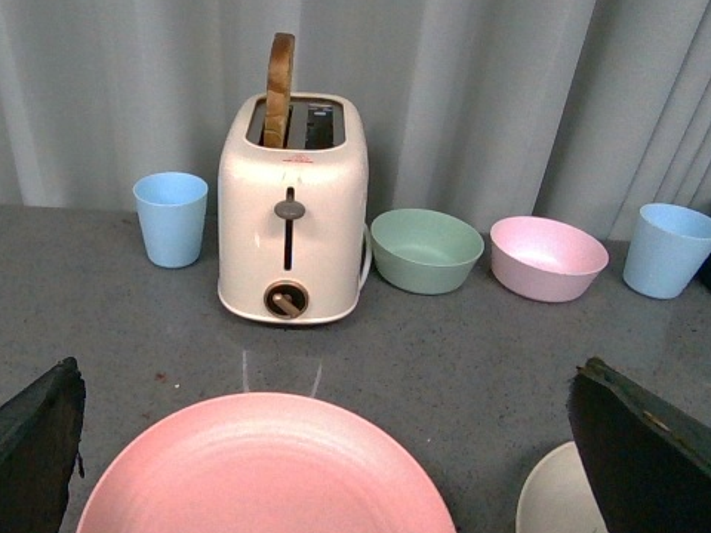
What distance is the pink plate seen at (265,505) from the robot's fingertips in cm? Tell me briefly.
Answer:
Approximately 33.4 centimetres.
